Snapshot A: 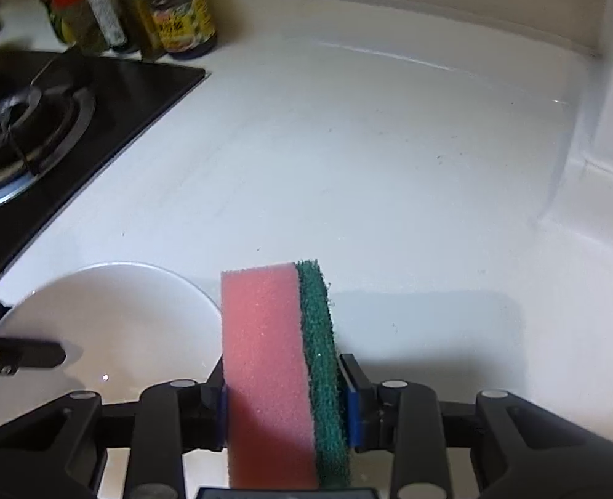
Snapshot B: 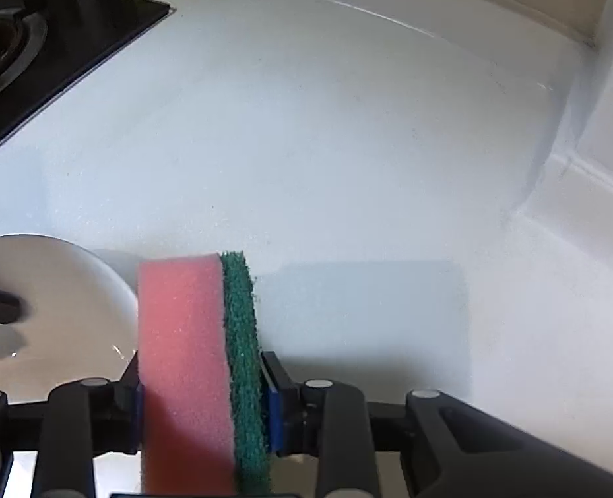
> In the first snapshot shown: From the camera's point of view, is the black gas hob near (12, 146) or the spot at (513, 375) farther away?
black gas hob near (12, 146)
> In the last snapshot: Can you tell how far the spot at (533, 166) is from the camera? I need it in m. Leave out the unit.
0.326
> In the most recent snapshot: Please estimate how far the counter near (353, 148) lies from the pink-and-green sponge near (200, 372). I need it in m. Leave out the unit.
0.250
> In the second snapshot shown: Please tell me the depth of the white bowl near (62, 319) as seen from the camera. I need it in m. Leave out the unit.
0.189
